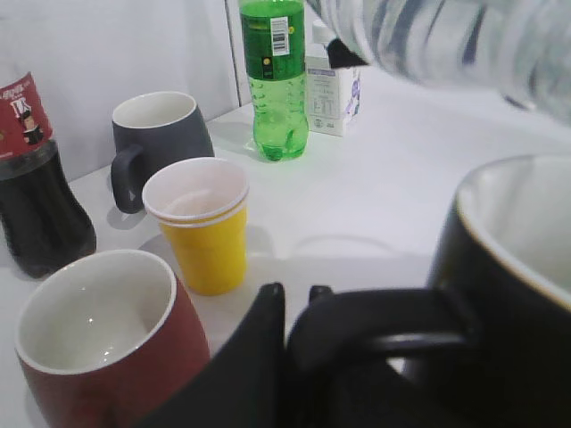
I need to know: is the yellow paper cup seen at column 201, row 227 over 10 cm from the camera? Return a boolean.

True

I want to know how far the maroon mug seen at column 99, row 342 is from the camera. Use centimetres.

25.5 cm.

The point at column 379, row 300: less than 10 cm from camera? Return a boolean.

True

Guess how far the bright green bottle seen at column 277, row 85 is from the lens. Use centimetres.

43.0 cm.

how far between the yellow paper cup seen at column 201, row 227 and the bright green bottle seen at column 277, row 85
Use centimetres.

20.5 cm.

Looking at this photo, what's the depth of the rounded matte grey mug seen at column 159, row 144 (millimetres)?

382 mm.

